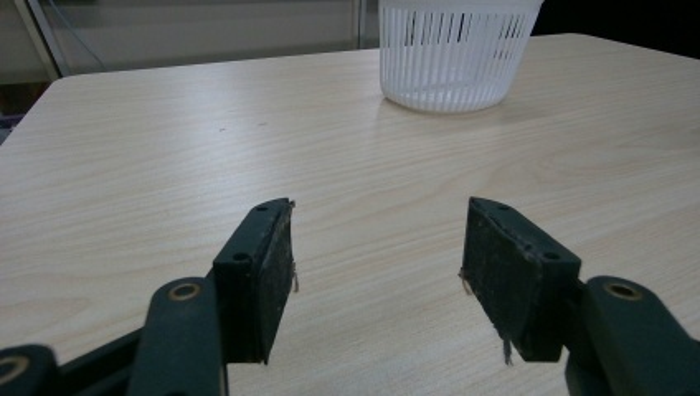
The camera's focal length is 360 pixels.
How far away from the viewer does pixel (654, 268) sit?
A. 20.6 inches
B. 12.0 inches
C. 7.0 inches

C.

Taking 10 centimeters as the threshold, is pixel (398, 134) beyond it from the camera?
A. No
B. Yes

B.

